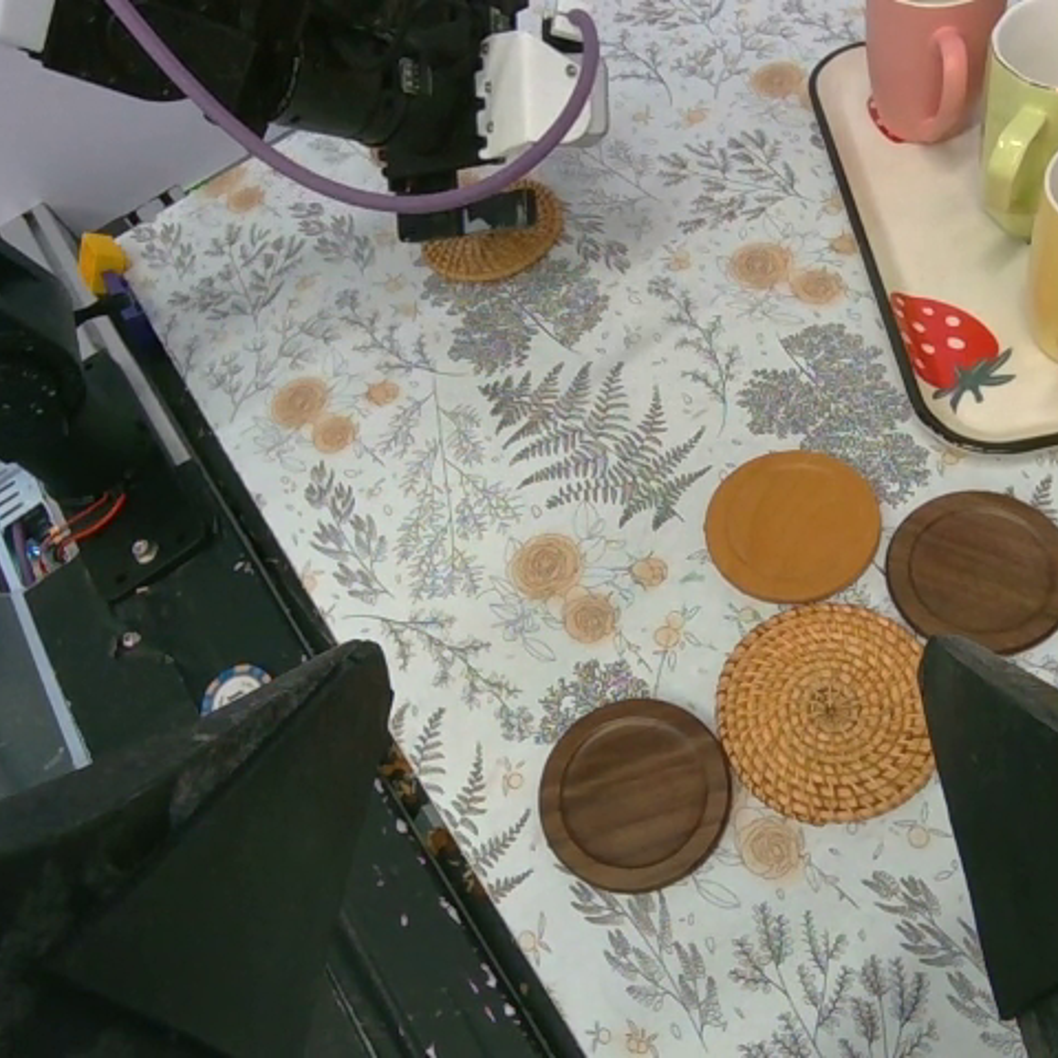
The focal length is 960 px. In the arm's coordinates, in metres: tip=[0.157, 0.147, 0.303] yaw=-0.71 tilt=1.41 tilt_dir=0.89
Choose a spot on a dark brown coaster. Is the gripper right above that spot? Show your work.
Dark brown coaster: pixel (633, 781)
Where the gripper would land: (790, 933)
Gap right in the image ≈ -0.067 m
Gap up in the image ≈ 0.067 m
Image right, in the arm's axes = (cos(yaw), sin(yaw)) = (cos(-0.71), sin(-0.71)) = (0.758, -0.652)
Image up, in the arm's axes = (-sin(yaw), cos(yaw)) = (0.652, 0.758)
Move = gap right * image right + gap up * image up = -0.067 * (0.758, -0.652) + 0.067 * (0.652, 0.758) = (-0.007, 0.094) m
Goal = tip + move = (0.157, 0.147) + (-0.007, 0.094) = (0.150, 0.241) m
Length of the move = sqrt((-0.007)^2 + 0.094^2) = 0.094 m
Lined up (within 0.02 m)? 0.094 >= 0.02, so no
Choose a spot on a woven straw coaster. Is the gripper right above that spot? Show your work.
Woven straw coaster: pixel (816, 693)
Where the gripper would land: (790, 933)
Gap right in the image ≈ 0.020 m
Gap up in the image ≈ 0.106 m
Image right, in the arm's axes = (cos(yaw), sin(yaw)) = (cos(-0.71), sin(-0.71)) = (0.758, -0.652)
Image up, in the arm's axes = (-sin(yaw), cos(yaw)) = (0.652, 0.758)
Move = gap right * image right + gap up * image up = 0.020 * (0.758, -0.652) + 0.106 * (0.652, 0.758) = (0.084, 0.067) m
Goal = tip + move = (0.157, 0.147) + (0.084, 0.067) = (0.241, 0.214) m
Length of the move = sqrt(0.084^2 + 0.067^2) = 0.107 m
Lined up (within 0.02 m)? 0.107 >= 0.02, so no
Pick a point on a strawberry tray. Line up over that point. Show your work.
Strawberry tray: pixel (997, 397)
Where the gripper would land: (790, 933)
Gap right in the image ≈ 0.131 m
Gap up in the image ≈ 0.266 m
Image right, in the arm's axes = (cos(yaw), sin(yaw)) = (cos(-0.71), sin(-0.71)) = (0.758, -0.652)
Image up, in the arm's axes = (-sin(yaw), cos(yaw)) = (0.652, 0.758)
Move = gap right * image right + gap up * image up = 0.131 * (0.758, -0.652) + 0.266 * (0.652, 0.758) = (0.273, 0.116) m
Goal = tip + move = (0.157, 0.147) + (0.273, 0.116) = (0.430, 0.263) m
Length of the move = sqrt(0.273^2 + 0.116^2) = 0.297 m
Lined up to begin with (within 0.02 m)? 0.297 >= 0.02, so no
